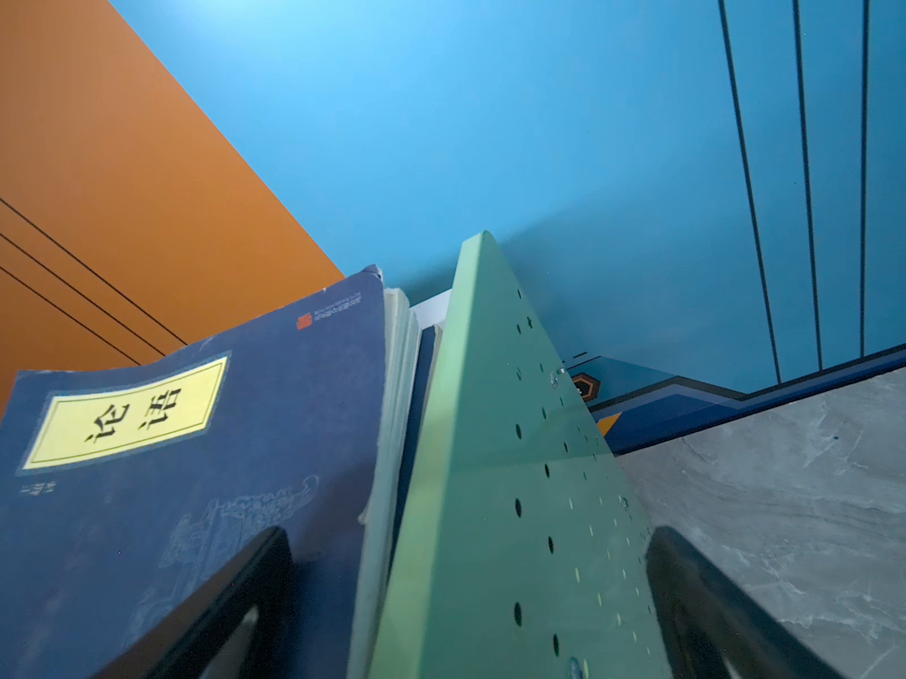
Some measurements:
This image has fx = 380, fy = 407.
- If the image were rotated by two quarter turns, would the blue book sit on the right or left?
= right
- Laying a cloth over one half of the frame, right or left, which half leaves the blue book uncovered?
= right
